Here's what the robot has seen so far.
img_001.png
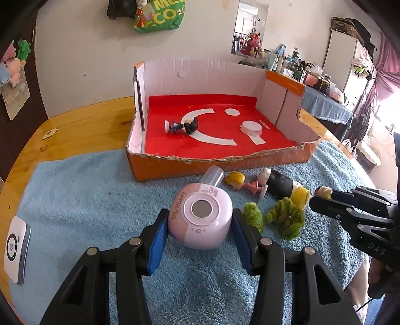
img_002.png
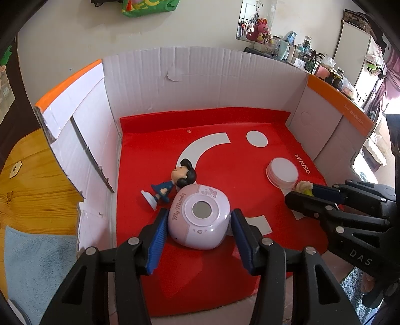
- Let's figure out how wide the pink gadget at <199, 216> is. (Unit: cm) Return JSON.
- {"estimate_cm": 4.4}
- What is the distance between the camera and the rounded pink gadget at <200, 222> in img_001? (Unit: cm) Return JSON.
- {"estimate_cm": 9.8}
